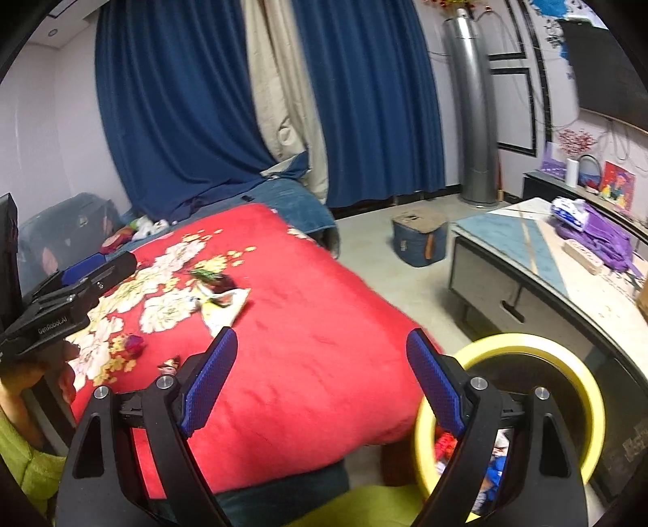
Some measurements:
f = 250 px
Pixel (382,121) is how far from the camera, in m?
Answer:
Depth: 1.715m.
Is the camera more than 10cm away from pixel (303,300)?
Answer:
Yes
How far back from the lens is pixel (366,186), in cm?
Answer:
Approximately 197.5cm.
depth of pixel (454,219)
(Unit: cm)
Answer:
That's 174.6cm.
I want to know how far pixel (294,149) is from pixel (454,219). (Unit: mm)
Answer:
approx 1322mm
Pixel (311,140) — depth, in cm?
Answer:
Around 164.3cm.
